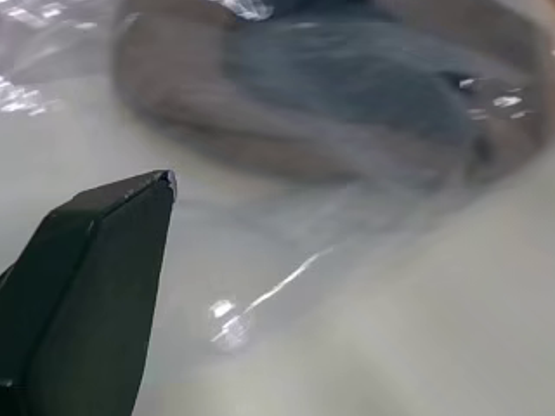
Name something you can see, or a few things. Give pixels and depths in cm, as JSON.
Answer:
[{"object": "cap", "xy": [328, 75], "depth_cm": 30.0}]

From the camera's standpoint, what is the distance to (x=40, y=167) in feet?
0.903

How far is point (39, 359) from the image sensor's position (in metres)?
0.064

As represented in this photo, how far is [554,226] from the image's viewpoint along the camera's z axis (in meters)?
0.285

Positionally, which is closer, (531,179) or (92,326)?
(92,326)

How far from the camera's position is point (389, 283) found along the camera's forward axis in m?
0.254

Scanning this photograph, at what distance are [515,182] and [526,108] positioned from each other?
1.73 inches

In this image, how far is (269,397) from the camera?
21.6 cm

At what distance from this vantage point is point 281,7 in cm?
34.7

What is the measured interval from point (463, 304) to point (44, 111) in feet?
0.626

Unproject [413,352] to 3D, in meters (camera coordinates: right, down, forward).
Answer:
(0.047, 0.050, 0.233)

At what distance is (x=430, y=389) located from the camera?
223mm

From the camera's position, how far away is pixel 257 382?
220 millimetres

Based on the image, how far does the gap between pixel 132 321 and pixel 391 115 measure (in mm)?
218

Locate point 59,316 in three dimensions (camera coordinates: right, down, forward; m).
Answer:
(-0.021, 0.010, 0.067)

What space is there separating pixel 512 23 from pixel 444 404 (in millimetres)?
238

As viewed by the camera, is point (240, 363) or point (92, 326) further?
point (240, 363)

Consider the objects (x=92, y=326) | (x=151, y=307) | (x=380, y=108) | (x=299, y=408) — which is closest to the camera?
(x=92, y=326)
